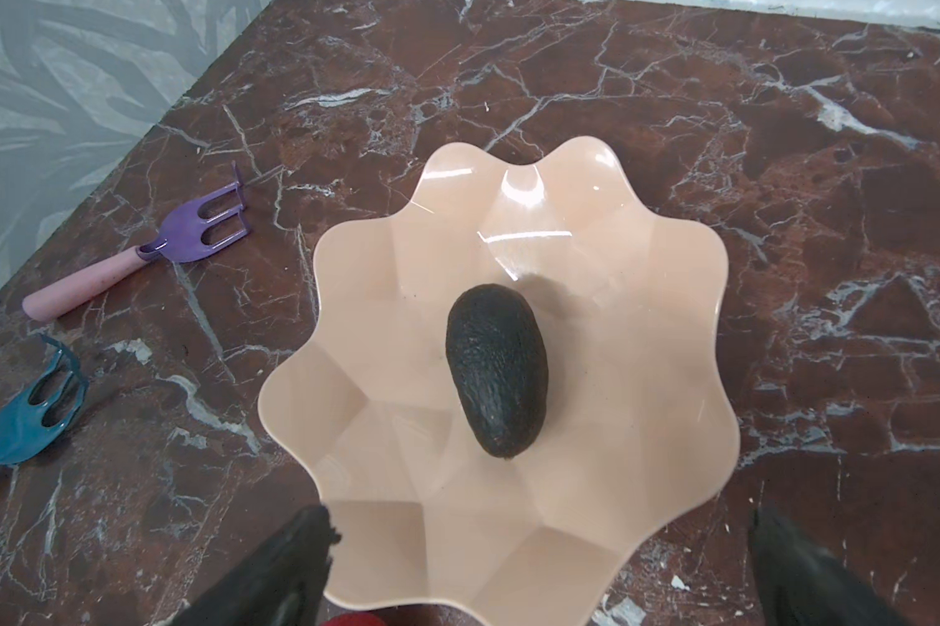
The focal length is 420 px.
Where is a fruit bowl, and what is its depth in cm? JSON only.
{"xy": [508, 540], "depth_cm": 20.9}
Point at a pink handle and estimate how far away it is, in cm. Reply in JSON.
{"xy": [81, 286], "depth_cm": 37.4}
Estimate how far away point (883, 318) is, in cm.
24.6
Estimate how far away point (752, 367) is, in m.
0.249
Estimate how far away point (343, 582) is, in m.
0.184
